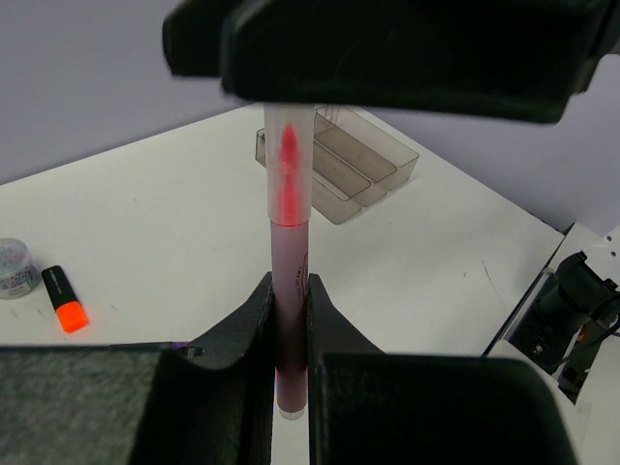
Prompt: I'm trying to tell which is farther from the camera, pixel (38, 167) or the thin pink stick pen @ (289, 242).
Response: pixel (38, 167)

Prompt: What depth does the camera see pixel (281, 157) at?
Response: 0.093 metres

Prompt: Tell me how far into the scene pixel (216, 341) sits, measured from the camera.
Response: 0.082 metres

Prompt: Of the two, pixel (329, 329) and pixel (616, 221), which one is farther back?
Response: pixel (616, 221)

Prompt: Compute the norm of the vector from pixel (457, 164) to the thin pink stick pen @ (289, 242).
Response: 0.882 metres

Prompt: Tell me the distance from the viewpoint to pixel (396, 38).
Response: 0.070 metres

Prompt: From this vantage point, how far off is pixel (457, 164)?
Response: 0.893 metres

